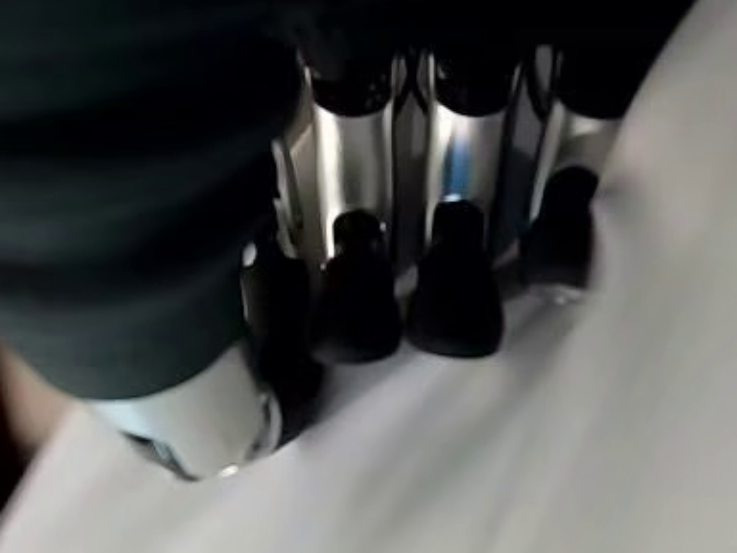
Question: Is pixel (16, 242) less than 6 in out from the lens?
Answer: yep

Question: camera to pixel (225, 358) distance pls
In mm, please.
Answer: 93

